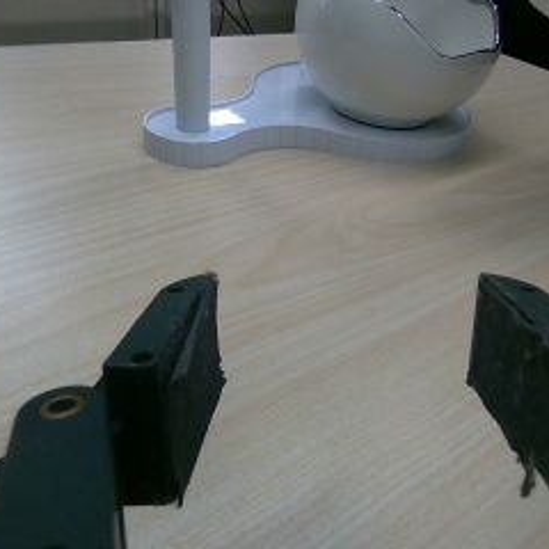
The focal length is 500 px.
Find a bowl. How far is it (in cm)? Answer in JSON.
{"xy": [394, 56], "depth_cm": 27.6}
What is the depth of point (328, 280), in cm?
21.7
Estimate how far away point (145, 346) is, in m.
0.07
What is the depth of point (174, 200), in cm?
25.1
